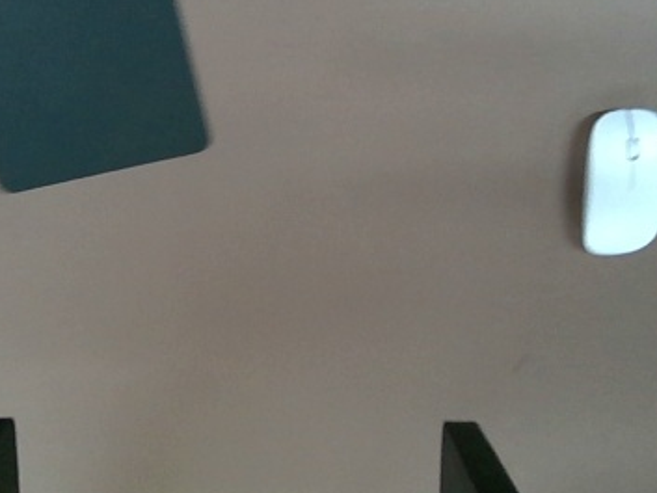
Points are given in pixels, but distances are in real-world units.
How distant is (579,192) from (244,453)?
1.130 feet

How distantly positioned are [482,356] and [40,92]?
403mm

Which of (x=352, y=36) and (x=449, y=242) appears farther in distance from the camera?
(x=449, y=242)

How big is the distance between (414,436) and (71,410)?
28.6 cm

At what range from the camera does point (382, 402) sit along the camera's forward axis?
616 mm

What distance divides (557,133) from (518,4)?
0.101 metres

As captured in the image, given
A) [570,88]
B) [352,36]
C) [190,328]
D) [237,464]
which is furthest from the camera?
[237,464]

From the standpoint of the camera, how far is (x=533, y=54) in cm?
52.4

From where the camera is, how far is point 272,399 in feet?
1.978

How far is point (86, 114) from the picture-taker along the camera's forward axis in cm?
50.1

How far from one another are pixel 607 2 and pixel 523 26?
0.062m

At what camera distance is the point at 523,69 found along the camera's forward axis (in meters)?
0.528

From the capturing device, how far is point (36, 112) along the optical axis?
0.496 m

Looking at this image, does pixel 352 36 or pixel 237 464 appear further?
pixel 237 464

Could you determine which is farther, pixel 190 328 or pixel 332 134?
pixel 190 328

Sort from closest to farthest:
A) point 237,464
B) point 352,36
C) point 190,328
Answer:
point 352,36 → point 190,328 → point 237,464

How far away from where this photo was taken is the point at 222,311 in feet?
1.870

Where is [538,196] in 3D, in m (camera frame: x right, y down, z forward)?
(0.160, -0.039, 0.565)

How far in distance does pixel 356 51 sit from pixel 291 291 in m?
0.191

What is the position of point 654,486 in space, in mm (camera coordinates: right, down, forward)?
(285, 210, 675)

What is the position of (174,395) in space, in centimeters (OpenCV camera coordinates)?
(-12.7, 12.1, 59.2)

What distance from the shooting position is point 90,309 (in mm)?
557

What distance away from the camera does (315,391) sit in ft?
1.983
